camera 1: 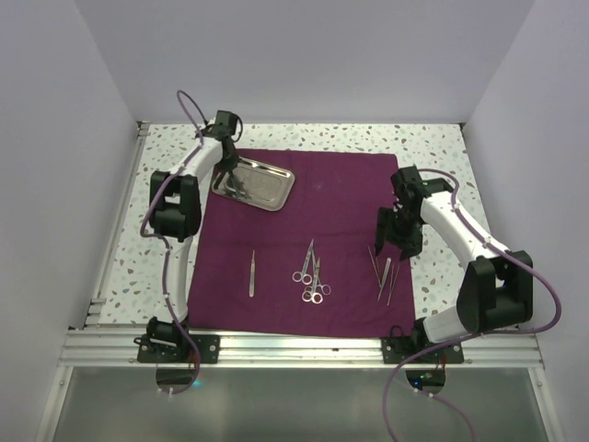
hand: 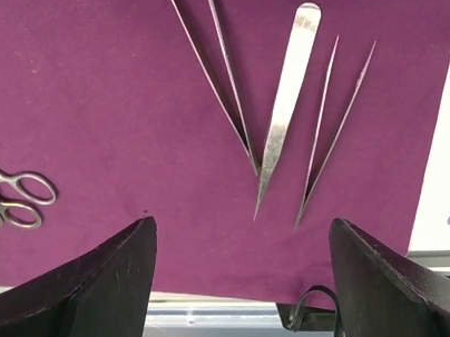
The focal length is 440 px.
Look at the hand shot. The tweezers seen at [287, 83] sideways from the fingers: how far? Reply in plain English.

Looks like 2.0 cm to the right.

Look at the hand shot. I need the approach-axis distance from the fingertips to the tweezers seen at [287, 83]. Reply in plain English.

The tweezers seen at [287, 83]: 7.9 cm.

